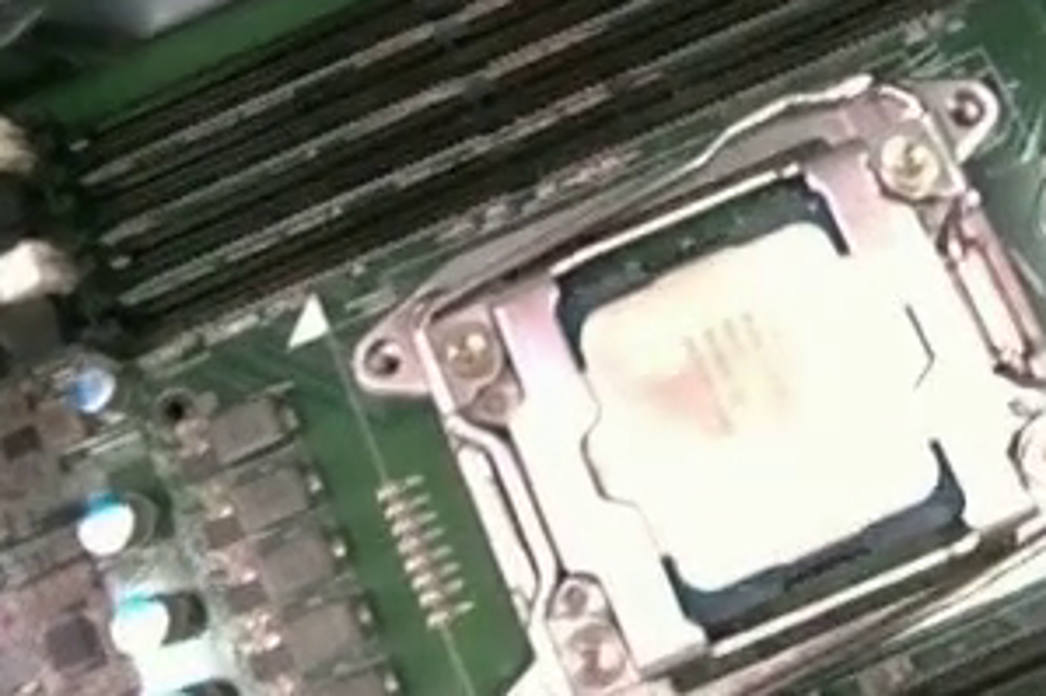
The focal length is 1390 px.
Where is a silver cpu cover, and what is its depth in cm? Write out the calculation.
Location: (764, 421)
Opposite edges: (488, 526), (1022, 290)
Span in the image = sqrt((1022 - 488)^2 + (526 - 290)^2) = 584 px
Real span: about 8.3 cm
Depth = focal length * real span / span in the image = 1390 * 8.3 / 584 = 19.8 cm
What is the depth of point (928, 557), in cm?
19.1
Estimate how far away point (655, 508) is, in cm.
19.3
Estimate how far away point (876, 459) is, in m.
0.191
